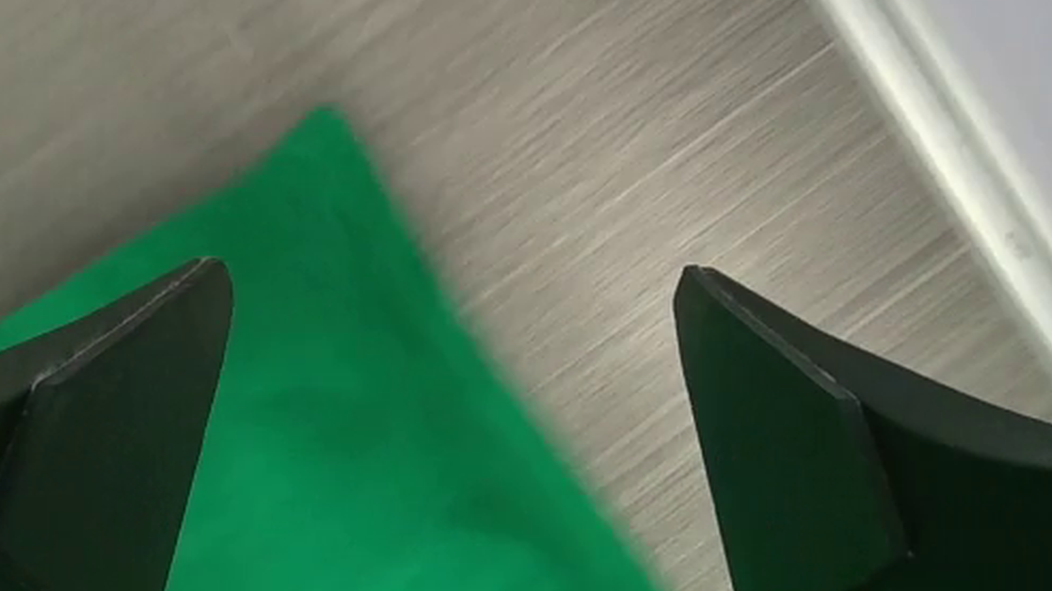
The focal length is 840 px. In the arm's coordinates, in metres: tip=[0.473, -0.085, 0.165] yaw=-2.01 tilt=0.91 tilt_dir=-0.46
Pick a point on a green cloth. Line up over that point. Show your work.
Green cloth: at (389, 540)
Going straight down, the gripper lands at: (443, 251)
Error right in the image: about -0.017 m
Error up in the image: about -0.102 m
Image right, in the arm's axes = (cos(yaw), sin(yaw)) = (cos(-2.01), sin(-2.01)) = (-0.425, -0.905)
Image up, in the arm's axes = (-sin(yaw), cos(yaw)) = (0.905, -0.425)
Move = error right * image right + error up * image up = -0.017 * (-0.425, -0.905) + (-0.102) * (0.905, -0.425) = (-0.085, 0.059) m
Goal = tip + move = (0.473, -0.085) + (-0.085, 0.059) = (0.388, -0.026) m
Length of the move = sqrt((-0.085)^2 + 0.059^2) = 0.103 m
Lined up before the move (within 0.02 m)? 0.103 >= 0.02, so no
